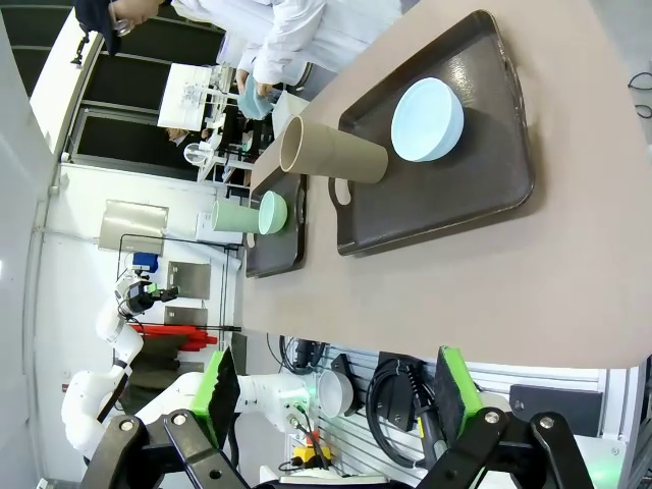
1. how long is the cup at (316, 148)
17.4 cm
2. How far is the cup at (316, 148) away from the light blue bowl at (429, 114)?
16.8 cm
